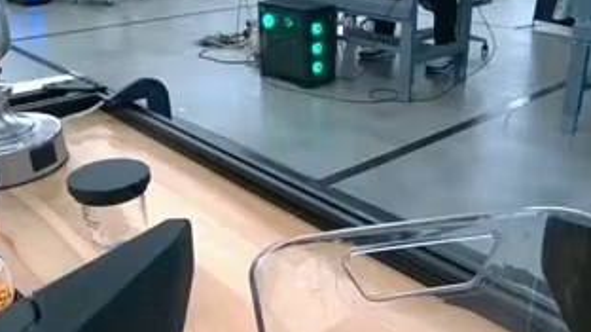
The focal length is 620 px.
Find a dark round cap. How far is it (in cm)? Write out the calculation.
Position in the image: (107, 183)
Edge pixels: (69, 183), (148, 183)
Apparent span = 148 - 69 = 79 px
Physical span ≈ 4.5 cm
Depth = focal length * physical span / apparent span = 620 * 4.5 / 79 = 35.3 cm
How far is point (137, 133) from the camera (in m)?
0.691
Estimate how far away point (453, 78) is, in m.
3.913
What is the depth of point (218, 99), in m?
3.590
